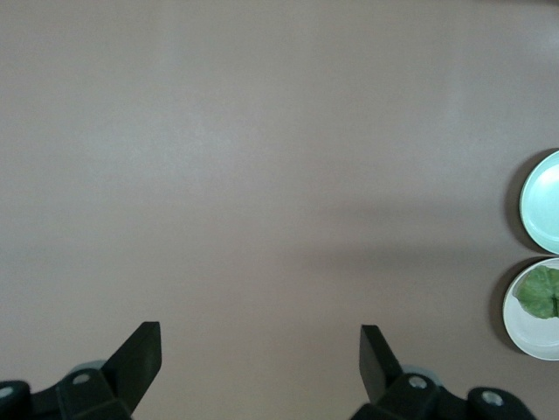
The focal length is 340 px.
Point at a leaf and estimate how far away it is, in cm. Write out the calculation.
Location: (536, 293)
Edges: (536, 268), (536, 317)
Size in pixels = 317 - 268 = 49 px
Physical size: about 9.5 cm
Depth = focal length * physical size / size in pixels = 340 * 9.5 / 49 = 65.9 cm
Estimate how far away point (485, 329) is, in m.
0.654
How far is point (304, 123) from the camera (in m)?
0.611
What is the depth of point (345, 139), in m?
0.614
